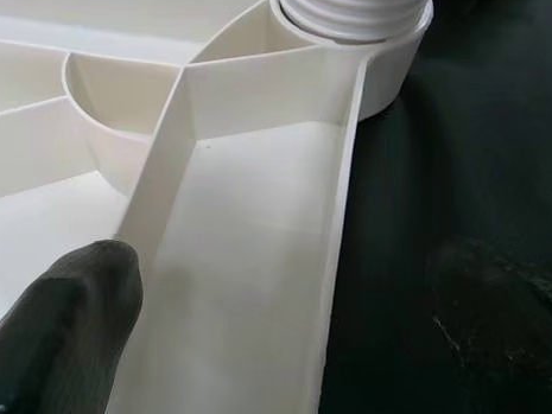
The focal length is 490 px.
**how far the spot at pixel column 20, row 368 from the corner socket at column 385, row 61**
148 mm

**how far the spot at pixel column 483, row 10 from the spot at pixel column 121, row 287**
227 mm

**how far the spot at pixel column 525, row 384 from the spot at pixel column 303, row 190**
102 mm

**how far the spot at pixel column 281, row 48 from the spot at pixel column 1, row 161**
102 mm

**Depth estimate for the corner socket at column 385, row 61, please.**
168 mm

**I'd like to know which is nearer the camera: the spot at pixel column 281, row 48 or the spot at pixel column 1, row 161.**
The spot at pixel column 1, row 161

**Let me know the depth of the spot at pixel column 303, row 190.**
167 mm

